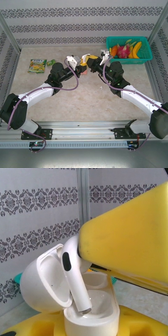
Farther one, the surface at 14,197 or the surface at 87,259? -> surface at 14,197
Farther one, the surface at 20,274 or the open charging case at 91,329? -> surface at 20,274
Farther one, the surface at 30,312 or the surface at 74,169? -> surface at 74,169
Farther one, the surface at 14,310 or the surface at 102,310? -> surface at 14,310
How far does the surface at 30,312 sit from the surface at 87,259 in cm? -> 55
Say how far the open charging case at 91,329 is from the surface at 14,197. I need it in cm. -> 54
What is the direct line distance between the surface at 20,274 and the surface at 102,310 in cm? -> 55
